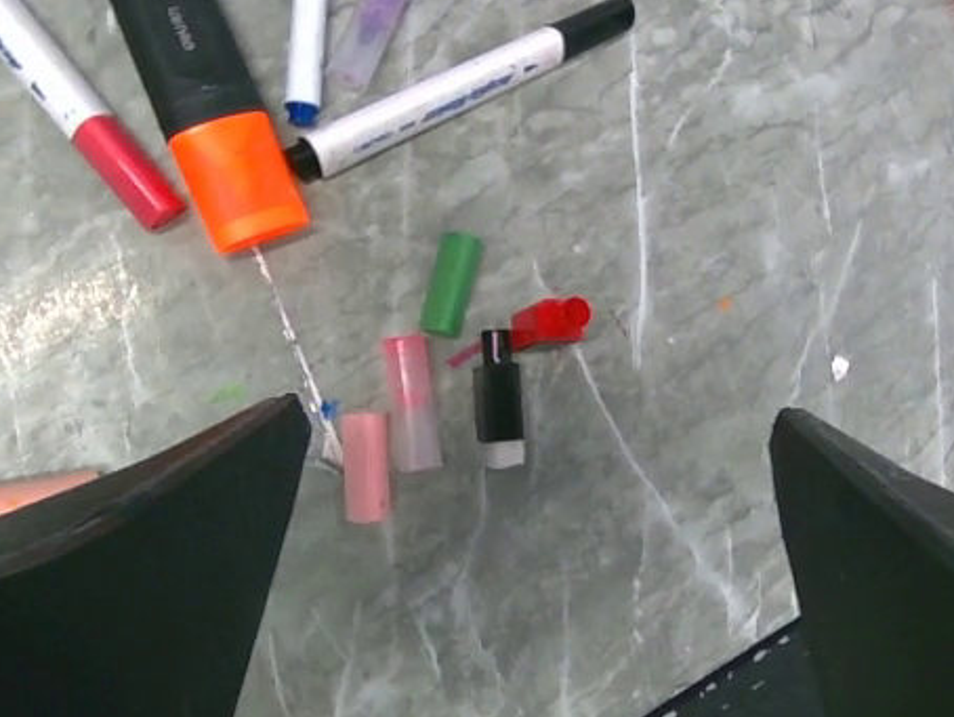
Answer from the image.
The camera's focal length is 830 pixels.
grip width for the stubby orange plastic cap @ (238, 177) ... 25 millimeters
lens-to-slim white pen @ (391, 120) distance ... 240 millimeters
the small green pen cap @ (461, 251) depth (from camera) ... 243 millimeters
